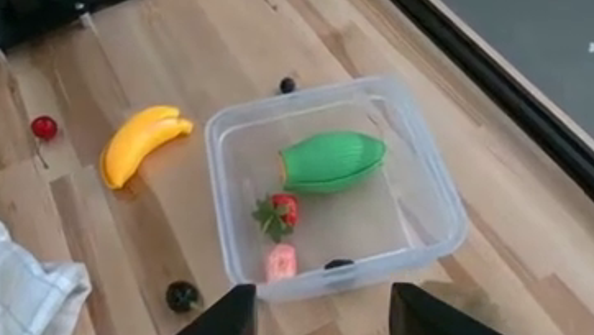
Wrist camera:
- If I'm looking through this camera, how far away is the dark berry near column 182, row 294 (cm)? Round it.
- Maybe 41 centimeters.
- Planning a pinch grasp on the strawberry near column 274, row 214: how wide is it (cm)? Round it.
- 4 centimeters or so.
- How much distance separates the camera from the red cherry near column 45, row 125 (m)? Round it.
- Looks like 0.52 meters.
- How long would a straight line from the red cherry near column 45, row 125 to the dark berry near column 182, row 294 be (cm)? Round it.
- Somewhere around 24 centimeters.
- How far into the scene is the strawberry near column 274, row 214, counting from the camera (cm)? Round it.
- Approximately 43 centimeters.
